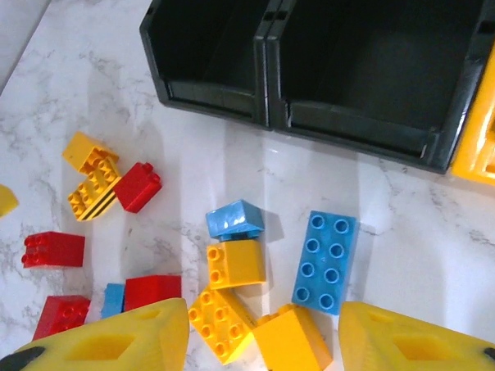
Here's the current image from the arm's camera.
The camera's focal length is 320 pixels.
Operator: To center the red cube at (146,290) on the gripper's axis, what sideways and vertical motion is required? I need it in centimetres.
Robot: Left: 9.1 cm, down: 9.9 cm
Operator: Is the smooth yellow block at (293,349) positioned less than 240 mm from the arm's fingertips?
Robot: Yes
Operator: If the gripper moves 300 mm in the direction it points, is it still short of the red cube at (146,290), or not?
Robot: No
